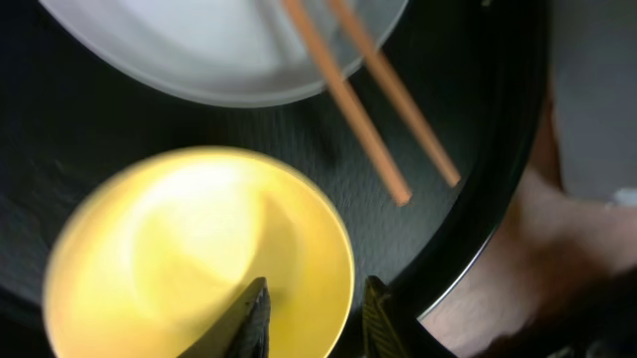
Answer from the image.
> Work out how far the gripper fingertips are from the round black tray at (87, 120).
(A) 5.5 inches (B) 25.4 inches (C) 11.8 inches
(A)
